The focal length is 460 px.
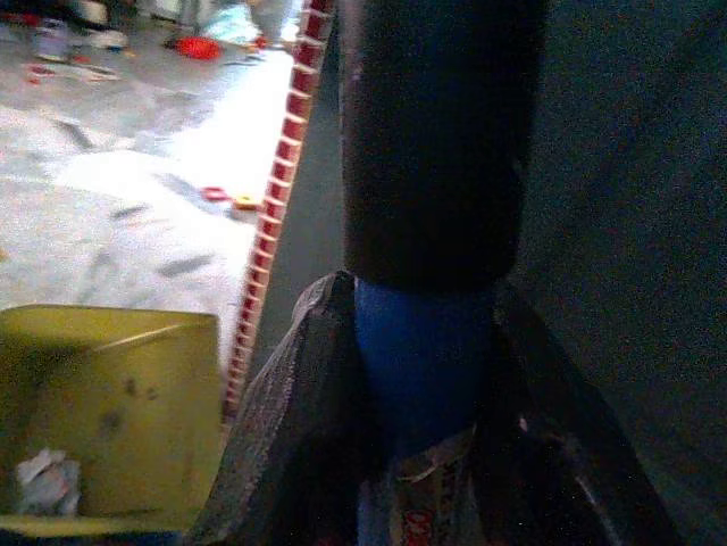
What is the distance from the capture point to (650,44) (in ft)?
0.851

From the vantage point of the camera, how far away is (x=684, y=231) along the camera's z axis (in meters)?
0.272

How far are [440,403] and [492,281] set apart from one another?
0.019 m

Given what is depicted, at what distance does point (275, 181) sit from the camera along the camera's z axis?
0.419 meters

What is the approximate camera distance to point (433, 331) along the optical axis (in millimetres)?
61

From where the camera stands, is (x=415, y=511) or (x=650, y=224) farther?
(x=650, y=224)

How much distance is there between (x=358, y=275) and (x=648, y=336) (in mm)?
304

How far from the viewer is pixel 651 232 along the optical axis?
11.15 inches

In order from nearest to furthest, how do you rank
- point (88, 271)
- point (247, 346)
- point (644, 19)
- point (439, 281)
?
point (439, 281)
point (644, 19)
point (247, 346)
point (88, 271)

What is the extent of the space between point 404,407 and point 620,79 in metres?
0.285

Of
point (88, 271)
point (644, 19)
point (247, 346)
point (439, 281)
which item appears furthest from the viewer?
point (88, 271)

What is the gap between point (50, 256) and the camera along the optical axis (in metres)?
1.108

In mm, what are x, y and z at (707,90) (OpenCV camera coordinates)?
(184, -96, 248)

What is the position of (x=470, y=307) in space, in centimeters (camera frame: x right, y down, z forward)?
(1.4, 0.5, 6.1)

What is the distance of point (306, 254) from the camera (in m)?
0.450

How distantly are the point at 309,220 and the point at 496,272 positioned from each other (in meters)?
0.370

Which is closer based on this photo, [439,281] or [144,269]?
[439,281]

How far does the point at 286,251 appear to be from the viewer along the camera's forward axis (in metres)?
0.453

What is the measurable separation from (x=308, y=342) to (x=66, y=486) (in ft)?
2.046

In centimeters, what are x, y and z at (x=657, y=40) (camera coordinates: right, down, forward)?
(16.2, -12.7, 25.7)

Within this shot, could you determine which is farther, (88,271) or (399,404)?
(88,271)

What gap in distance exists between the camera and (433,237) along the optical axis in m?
0.058

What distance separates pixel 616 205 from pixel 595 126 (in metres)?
0.051
